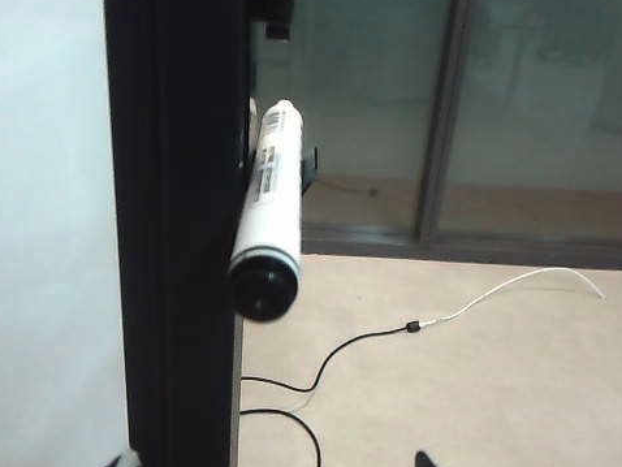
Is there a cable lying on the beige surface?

Yes, there is.

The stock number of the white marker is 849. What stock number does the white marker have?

The white marker's stock number is 849.

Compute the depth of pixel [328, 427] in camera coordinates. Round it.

The distance between the lens and pixel [328, 427] is 1.2 metres.

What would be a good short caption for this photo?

Close view beside a dark frame

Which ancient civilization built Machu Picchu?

The Inca

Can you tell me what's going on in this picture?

A white marker with a black end rests against a dark upright frame, with cables on a beige surface and glass panels behind it.

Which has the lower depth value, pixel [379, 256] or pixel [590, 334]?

Checking pixel [379, 256] against pixel [590, 334], the one with less depth is pixel [590, 334].

